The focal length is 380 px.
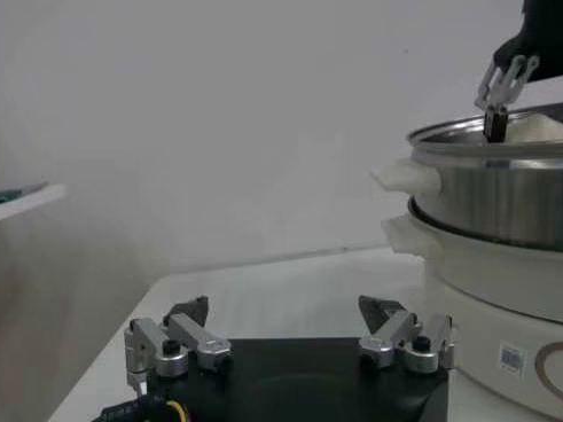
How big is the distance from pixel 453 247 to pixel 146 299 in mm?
494

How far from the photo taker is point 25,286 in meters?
0.743

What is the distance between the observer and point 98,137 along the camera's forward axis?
66.4 centimetres

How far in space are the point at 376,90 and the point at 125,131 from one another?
43.9cm

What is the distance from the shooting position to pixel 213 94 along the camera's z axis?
25.16 inches

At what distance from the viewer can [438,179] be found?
0.321 meters

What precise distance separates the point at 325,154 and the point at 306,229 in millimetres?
140

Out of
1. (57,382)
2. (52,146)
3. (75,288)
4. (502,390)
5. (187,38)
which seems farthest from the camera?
(57,382)

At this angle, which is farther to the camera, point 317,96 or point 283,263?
point 283,263

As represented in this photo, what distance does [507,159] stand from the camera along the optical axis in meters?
0.264

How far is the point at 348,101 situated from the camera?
2.077ft

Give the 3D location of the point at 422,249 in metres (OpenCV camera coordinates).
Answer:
(0.127, 0.035, 0.346)

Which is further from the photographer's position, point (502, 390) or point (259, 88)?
point (259, 88)

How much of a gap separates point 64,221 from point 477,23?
794 millimetres

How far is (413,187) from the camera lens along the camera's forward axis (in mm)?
329

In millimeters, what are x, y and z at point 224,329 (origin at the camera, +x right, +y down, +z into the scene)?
(-76, 157, 495)

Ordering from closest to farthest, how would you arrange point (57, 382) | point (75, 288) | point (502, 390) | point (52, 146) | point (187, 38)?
point (502, 390), point (187, 38), point (52, 146), point (75, 288), point (57, 382)

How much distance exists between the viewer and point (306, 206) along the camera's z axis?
681 mm

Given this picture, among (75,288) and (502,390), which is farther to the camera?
(75,288)

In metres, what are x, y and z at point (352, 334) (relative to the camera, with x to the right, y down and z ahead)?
(0.084, 0.146, 0.449)

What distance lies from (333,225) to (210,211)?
225 mm

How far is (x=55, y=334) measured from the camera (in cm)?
76.8

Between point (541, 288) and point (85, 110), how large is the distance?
2.283ft
